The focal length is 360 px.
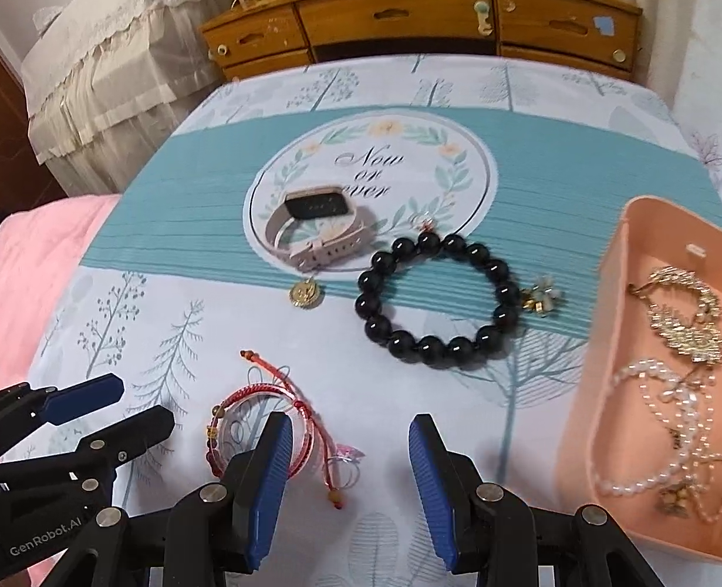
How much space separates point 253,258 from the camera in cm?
25.3

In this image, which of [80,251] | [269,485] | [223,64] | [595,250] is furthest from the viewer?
[223,64]

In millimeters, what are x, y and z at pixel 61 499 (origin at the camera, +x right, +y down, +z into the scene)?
(-102, 66, 74)

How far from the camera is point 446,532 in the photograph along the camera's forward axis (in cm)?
6.5

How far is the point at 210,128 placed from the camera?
412mm

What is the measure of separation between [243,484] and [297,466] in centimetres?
9.9

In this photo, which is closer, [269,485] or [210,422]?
[269,485]

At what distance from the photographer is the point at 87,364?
244 mm

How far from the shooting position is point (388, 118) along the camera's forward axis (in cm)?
31.8

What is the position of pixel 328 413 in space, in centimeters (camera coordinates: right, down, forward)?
(-1.7, 6.2, 17.8)

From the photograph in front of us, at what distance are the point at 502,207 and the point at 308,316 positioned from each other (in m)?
0.149

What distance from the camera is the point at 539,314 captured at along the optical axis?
182 millimetres

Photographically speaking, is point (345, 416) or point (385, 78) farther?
point (385, 78)

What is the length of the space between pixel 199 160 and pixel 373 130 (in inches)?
7.98

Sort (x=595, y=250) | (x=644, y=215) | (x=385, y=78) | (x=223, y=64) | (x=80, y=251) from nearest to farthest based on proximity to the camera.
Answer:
(x=644, y=215) → (x=595, y=250) → (x=385, y=78) → (x=80, y=251) → (x=223, y=64)

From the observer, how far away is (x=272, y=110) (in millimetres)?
390

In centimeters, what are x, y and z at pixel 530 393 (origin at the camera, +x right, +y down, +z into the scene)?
(8.5, 4.8, 16.1)

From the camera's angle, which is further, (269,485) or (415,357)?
(415,357)

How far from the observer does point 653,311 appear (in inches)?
6.36

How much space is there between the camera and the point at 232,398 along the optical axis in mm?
190

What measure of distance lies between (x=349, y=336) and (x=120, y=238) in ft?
0.985

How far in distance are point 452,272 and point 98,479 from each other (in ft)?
0.684

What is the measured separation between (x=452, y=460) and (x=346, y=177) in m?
0.237
